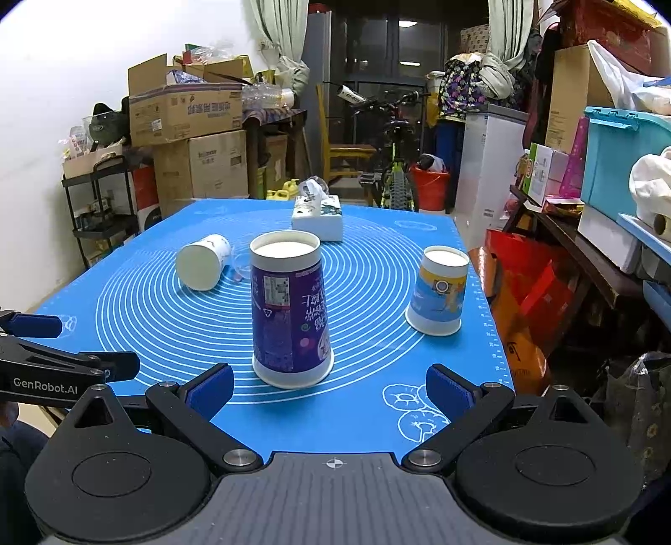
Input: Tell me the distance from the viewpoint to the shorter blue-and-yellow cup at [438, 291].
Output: Roughly 12.6 inches.
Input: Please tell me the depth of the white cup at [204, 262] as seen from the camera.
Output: Roughly 15.4 inches.
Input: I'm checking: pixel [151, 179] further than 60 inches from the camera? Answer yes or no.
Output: No.
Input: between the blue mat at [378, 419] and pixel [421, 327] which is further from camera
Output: Pixel [421, 327].
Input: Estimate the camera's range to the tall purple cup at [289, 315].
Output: Roughly 9.5 inches.
